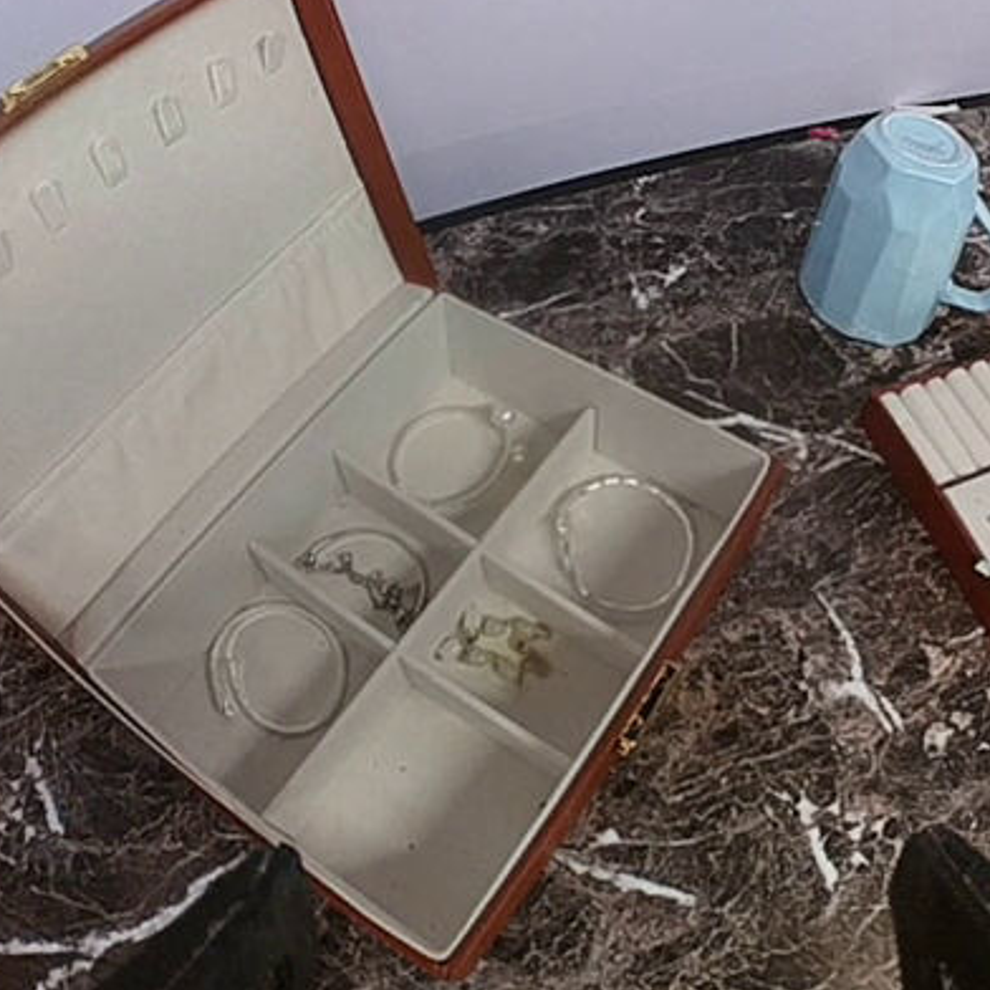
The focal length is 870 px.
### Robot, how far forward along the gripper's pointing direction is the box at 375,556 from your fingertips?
approximately 25.1 centimeters

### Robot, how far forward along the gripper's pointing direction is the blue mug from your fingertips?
approximately 34.0 centimeters

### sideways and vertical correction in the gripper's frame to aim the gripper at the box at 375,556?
left 9.6 centimeters / down 11.1 centimeters

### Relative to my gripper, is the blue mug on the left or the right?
right

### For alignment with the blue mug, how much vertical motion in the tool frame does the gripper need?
up 3.0 centimeters

